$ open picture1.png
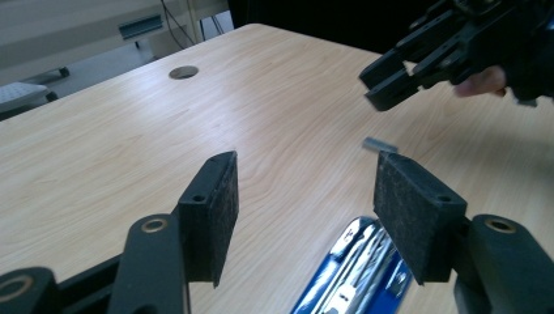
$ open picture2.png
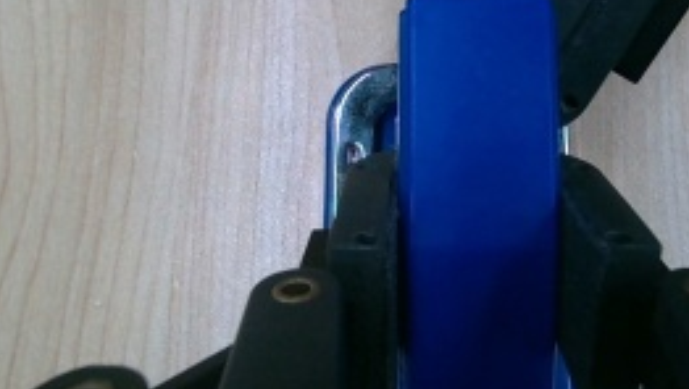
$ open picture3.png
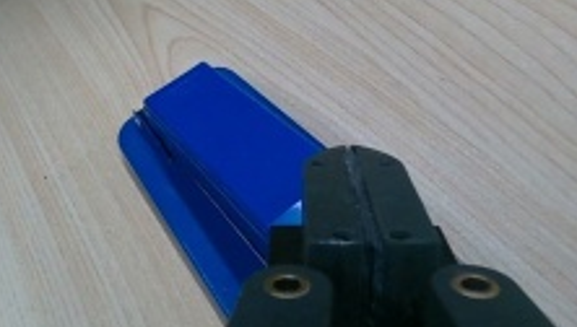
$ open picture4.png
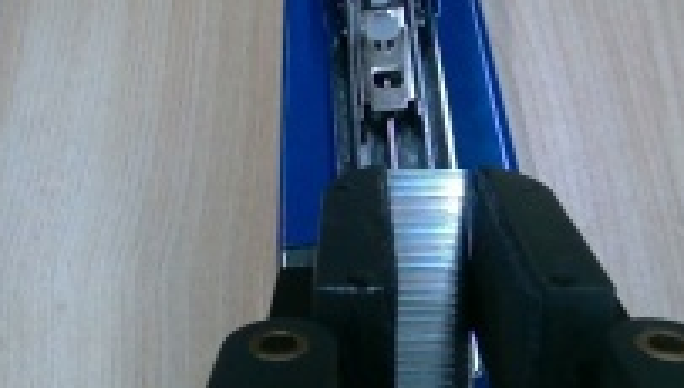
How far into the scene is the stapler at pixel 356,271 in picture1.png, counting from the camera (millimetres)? 198 millimetres
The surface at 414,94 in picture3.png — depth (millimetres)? 195 millimetres
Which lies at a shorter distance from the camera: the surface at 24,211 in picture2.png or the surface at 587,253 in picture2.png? The surface at 587,253 in picture2.png
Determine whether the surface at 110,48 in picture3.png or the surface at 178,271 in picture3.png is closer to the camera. The surface at 178,271 in picture3.png
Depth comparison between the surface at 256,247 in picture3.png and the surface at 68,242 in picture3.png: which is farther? The surface at 68,242 in picture3.png
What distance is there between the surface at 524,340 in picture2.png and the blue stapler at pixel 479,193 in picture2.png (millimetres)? 20 millimetres
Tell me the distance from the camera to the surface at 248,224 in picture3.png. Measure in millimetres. 148 millimetres
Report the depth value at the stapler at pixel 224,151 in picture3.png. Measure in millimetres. 164 millimetres
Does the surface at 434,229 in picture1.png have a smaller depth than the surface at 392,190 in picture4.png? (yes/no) Yes
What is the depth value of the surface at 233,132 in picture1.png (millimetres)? 348 millimetres
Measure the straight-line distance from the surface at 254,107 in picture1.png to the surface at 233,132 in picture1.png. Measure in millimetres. 58 millimetres
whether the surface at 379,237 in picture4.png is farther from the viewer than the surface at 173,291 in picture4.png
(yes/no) No
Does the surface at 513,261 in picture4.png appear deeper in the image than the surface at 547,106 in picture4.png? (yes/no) No
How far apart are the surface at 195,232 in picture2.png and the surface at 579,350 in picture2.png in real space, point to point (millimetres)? 99 millimetres
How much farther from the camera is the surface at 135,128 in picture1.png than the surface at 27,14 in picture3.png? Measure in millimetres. 100 millimetres
